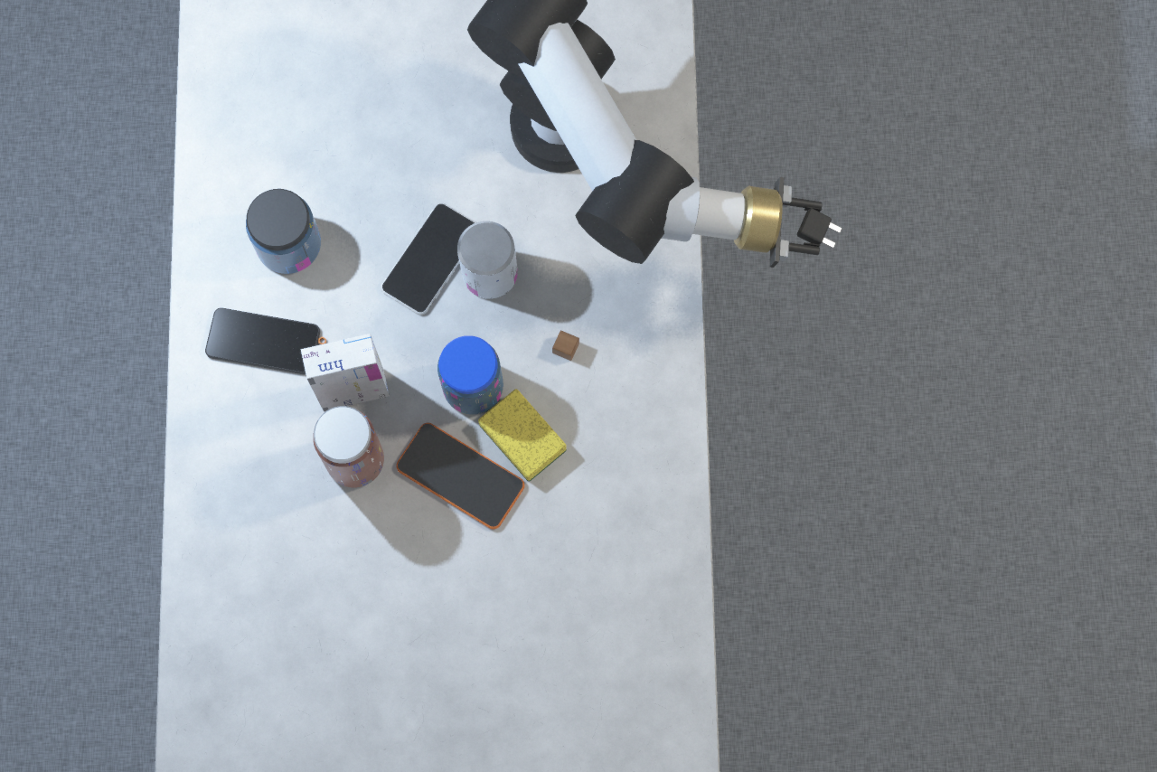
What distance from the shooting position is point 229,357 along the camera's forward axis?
283.7cm

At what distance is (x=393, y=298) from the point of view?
9.373ft

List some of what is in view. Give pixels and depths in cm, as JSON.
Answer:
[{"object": "jar", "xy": [470, 374], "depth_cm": 271.9}, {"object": "box", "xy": [345, 371], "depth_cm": 267.6}]

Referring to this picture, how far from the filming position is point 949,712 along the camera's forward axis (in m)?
3.397

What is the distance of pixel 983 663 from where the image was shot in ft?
11.210

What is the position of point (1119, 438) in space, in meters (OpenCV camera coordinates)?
(0.884, 0.086, 3.508)

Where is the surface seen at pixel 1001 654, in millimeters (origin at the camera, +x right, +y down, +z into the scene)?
(673, 428, 3420)

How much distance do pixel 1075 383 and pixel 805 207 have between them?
1.051 m

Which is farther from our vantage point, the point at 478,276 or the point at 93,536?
the point at 93,536

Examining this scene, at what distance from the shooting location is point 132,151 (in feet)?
11.993

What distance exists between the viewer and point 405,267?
2866 mm

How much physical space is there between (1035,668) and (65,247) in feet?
5.711

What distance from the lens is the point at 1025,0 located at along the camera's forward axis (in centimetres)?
370.9

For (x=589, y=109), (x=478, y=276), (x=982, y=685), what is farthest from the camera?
(x=982, y=685)

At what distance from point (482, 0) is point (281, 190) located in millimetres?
418

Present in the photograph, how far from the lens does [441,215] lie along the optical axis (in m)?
2.885

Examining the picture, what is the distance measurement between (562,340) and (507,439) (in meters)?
0.152

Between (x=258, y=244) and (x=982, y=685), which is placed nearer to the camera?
(x=258, y=244)
